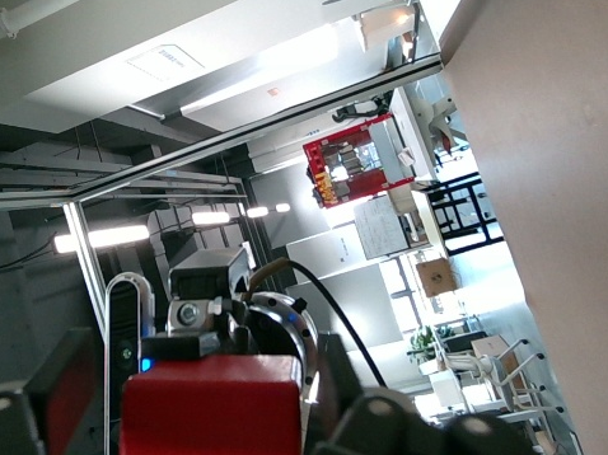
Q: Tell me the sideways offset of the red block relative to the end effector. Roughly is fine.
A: Right 3 mm
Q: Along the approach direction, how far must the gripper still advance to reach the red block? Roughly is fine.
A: 15 mm
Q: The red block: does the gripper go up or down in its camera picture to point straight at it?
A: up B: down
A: B
